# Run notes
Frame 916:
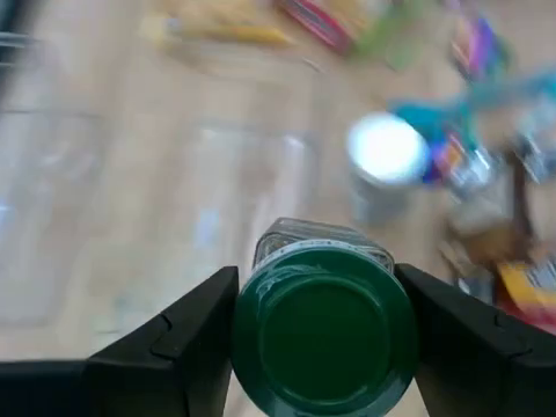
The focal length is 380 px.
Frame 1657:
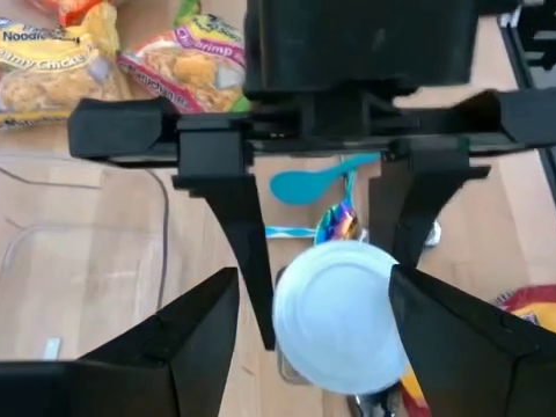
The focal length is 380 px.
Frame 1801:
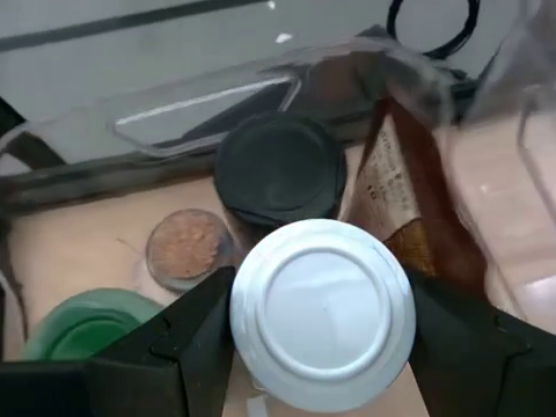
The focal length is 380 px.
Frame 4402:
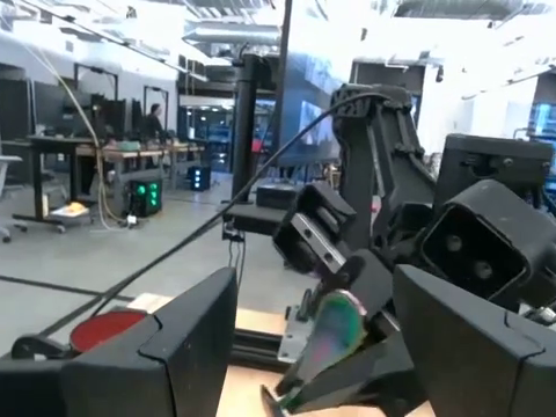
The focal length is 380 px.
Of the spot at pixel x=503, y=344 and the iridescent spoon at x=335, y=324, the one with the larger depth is the iridescent spoon at x=335, y=324.
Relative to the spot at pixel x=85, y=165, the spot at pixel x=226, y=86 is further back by 133 centimetres.
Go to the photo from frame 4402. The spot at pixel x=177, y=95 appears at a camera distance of 549 centimetres.
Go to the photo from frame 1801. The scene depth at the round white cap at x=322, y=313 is 8 centimetres.
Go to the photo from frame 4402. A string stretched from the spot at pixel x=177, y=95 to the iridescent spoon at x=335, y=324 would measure 578 centimetres.
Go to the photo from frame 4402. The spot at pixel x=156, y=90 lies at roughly 541 centimetres from the camera.
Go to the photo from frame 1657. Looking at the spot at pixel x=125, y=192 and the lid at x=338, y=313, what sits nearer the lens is the lid at x=338, y=313.
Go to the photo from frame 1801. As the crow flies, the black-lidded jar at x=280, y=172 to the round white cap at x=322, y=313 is 5 centimetres.
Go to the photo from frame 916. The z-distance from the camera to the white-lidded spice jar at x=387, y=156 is 24 centimetres.
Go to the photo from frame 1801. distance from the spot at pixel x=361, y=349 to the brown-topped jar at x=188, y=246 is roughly 10 centimetres
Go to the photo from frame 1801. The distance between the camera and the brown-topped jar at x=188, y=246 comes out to 16 centimetres.
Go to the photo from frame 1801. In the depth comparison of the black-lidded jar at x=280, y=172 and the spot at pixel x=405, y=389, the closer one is the black-lidded jar at x=280, y=172.
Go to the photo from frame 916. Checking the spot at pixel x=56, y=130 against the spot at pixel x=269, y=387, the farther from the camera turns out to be the spot at pixel x=56, y=130.
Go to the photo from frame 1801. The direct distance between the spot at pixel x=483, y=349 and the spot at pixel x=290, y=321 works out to 4 centimetres.
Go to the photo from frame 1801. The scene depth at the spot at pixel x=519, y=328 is 7 centimetres.
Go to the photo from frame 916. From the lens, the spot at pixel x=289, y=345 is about 8 centimetres away.
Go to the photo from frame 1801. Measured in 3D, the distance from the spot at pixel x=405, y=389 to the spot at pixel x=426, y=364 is 12 centimetres.
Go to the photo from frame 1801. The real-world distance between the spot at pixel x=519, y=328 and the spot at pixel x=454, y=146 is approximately 19 centimetres.
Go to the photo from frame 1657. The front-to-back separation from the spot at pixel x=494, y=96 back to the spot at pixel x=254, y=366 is 16 centimetres.
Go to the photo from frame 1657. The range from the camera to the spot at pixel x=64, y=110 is 33 centimetres.
